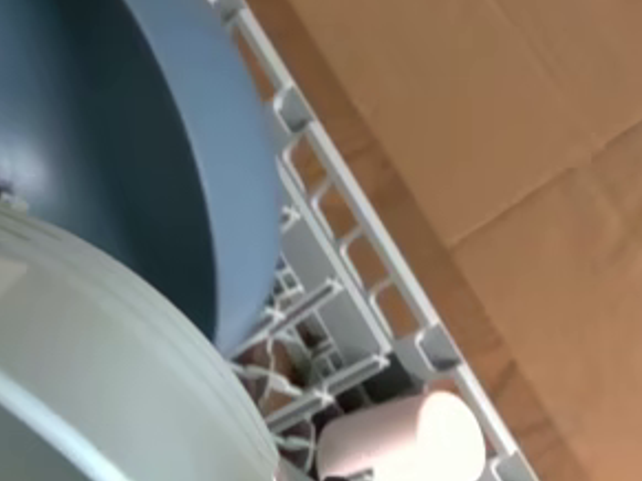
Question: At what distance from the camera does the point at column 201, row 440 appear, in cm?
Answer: 7.9 centimetres

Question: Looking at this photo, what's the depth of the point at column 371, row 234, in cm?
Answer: 47.5 centimetres

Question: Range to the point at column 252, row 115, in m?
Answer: 0.238 metres

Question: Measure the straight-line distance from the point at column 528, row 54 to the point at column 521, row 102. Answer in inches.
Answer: 1.5 inches

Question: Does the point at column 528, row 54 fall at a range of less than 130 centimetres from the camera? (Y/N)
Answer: Y

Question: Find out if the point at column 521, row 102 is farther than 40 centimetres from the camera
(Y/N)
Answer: Y

